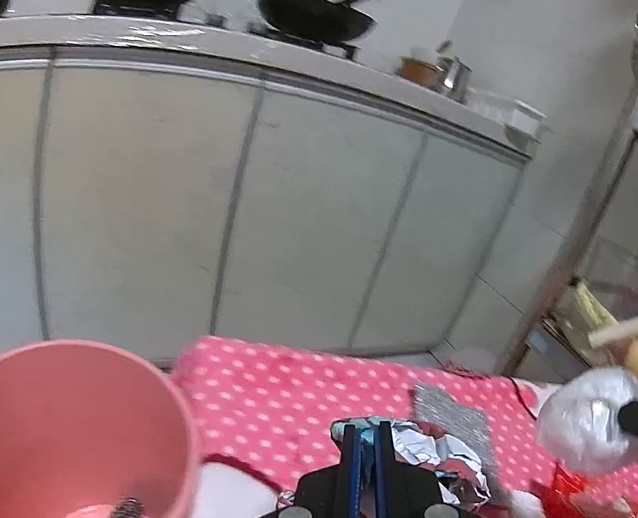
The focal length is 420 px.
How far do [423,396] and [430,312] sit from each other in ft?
2.92

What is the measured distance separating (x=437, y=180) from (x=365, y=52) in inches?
25.00

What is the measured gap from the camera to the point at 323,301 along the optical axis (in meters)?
1.03

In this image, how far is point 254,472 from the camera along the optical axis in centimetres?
26.2

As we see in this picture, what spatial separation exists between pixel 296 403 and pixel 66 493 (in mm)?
294

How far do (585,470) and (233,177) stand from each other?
0.75m

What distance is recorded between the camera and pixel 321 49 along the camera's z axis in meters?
1.00

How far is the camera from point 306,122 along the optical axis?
79.6 centimetres

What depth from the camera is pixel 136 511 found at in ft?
1.18

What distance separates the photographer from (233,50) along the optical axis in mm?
664

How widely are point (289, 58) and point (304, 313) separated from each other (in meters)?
0.60

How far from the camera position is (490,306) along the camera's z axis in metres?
1.17

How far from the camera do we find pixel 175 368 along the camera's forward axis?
396mm

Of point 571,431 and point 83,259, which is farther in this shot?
point 83,259

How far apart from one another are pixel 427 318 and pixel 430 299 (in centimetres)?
7.5

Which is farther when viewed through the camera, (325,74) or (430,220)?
(430,220)

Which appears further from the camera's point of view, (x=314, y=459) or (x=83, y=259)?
(x=83, y=259)

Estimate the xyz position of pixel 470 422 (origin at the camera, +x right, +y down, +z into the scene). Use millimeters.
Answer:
(145, 154, 359)

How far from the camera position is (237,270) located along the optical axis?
895 millimetres

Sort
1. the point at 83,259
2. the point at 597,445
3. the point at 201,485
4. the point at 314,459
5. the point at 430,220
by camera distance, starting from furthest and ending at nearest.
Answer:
1. the point at 430,220
2. the point at 83,259
3. the point at 314,459
4. the point at 201,485
5. the point at 597,445

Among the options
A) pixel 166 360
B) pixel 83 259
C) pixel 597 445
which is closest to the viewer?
pixel 597 445

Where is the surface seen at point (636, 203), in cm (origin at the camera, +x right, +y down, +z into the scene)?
(71.9, -16.3, 75.7)

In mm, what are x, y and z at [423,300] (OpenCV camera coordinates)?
(302, 118, 1183)
